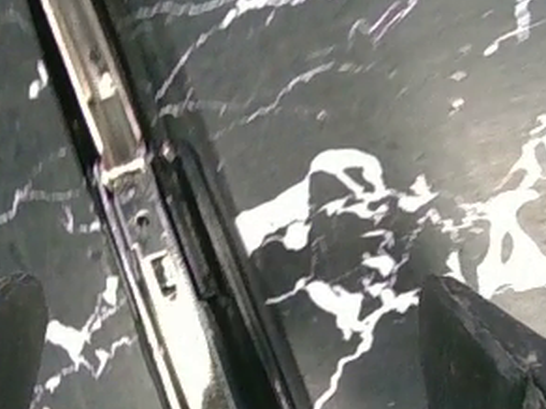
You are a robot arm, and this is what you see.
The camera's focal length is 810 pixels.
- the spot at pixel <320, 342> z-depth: 23.6 cm
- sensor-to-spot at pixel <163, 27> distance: 24.8 cm
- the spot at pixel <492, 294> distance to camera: 22.8 cm
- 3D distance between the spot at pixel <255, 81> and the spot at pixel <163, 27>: 3.4 cm
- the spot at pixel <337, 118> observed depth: 23.7 cm
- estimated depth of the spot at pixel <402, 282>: 23.3 cm
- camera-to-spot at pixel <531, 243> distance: 22.7 cm
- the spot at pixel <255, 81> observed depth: 24.2 cm
